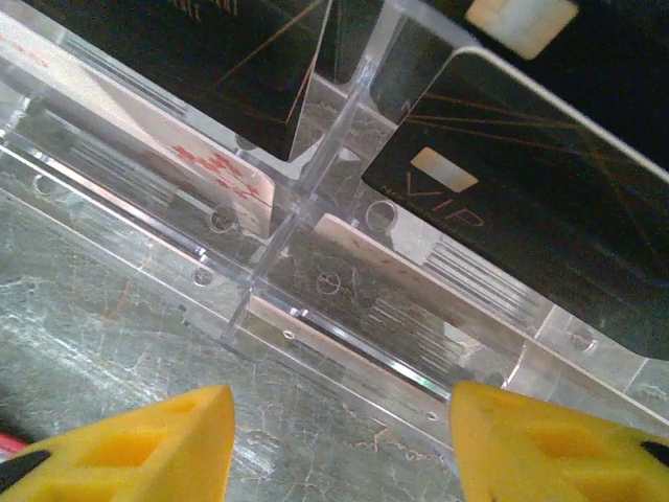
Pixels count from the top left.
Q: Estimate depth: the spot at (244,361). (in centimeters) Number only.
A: 14.9
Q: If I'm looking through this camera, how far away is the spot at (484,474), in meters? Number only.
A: 0.074
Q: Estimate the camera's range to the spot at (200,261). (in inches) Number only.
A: 5.7
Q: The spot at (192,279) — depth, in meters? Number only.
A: 0.145
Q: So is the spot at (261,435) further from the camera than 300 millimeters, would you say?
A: no
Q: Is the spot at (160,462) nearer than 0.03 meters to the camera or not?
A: no
